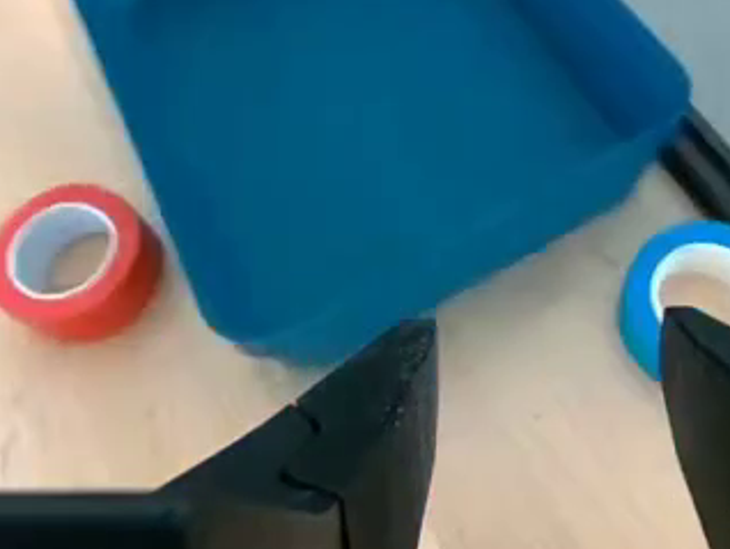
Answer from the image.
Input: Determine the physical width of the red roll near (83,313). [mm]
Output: 65
